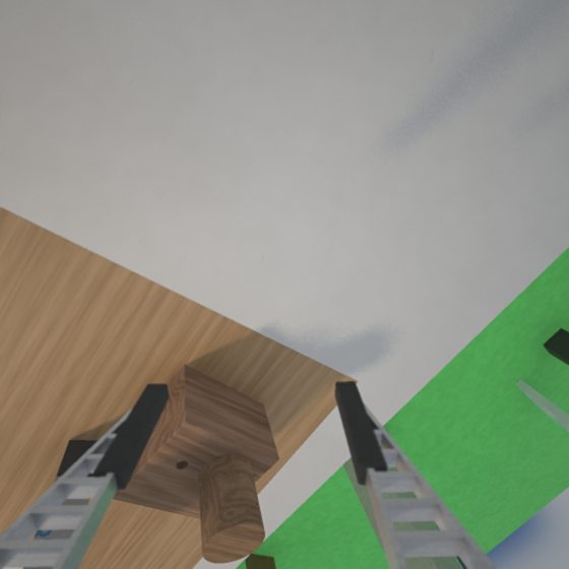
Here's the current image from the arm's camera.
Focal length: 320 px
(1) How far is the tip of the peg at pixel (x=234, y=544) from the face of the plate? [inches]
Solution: 2.0
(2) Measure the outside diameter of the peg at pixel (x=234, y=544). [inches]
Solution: 1.6
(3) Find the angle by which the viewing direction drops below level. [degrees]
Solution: 60
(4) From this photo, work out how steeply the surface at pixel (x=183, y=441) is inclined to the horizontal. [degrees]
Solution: 0
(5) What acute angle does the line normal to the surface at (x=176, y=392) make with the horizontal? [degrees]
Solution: 0
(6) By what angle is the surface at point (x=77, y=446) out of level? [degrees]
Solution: 90
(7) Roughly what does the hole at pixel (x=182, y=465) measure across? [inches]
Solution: 0.3
